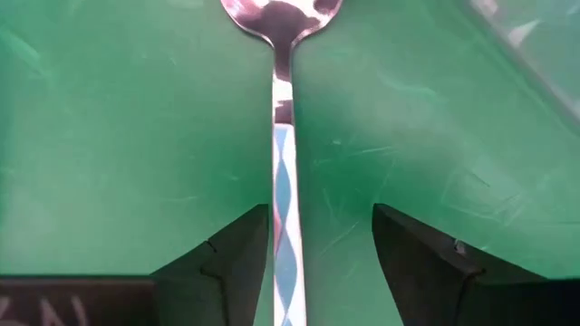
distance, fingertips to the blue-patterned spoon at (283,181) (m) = 0.02
